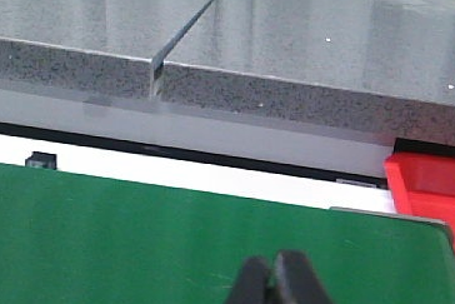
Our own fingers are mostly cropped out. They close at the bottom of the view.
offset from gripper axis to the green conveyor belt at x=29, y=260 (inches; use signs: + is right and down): (-5, 4)
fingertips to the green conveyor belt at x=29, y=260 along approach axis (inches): 7
